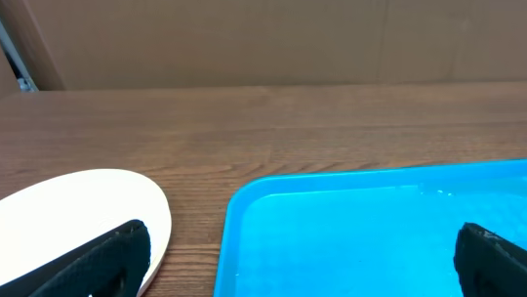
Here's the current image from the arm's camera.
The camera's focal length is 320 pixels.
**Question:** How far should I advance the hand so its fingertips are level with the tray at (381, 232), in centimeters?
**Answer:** 15.4 cm forward.

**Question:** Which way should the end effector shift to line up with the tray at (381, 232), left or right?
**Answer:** I'd say right.

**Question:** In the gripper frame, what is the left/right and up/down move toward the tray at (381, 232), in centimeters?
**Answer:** Move the gripper 7.4 cm right and 15.1 cm down.

